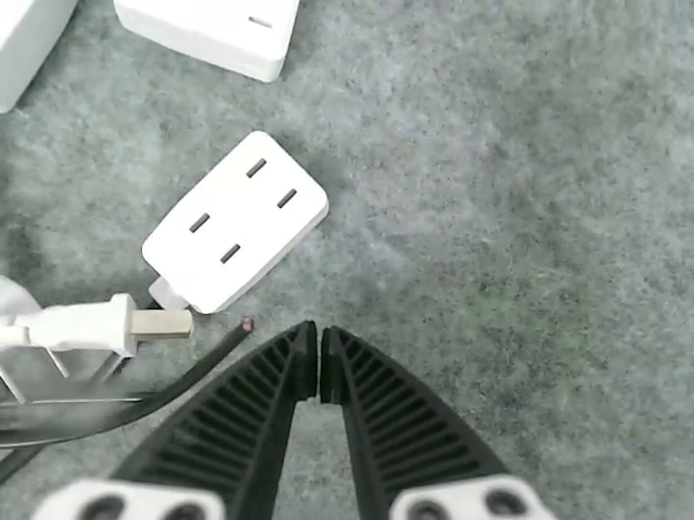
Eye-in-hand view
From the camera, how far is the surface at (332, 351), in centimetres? 11.9 centimetres.
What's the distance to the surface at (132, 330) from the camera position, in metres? 0.137 metres.
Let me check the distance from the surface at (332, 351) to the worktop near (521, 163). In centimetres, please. 9.5 centimetres.
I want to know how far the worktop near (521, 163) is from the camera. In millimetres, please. 166 millimetres.
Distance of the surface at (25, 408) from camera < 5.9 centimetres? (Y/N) N.
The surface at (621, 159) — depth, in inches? 6.6 inches.
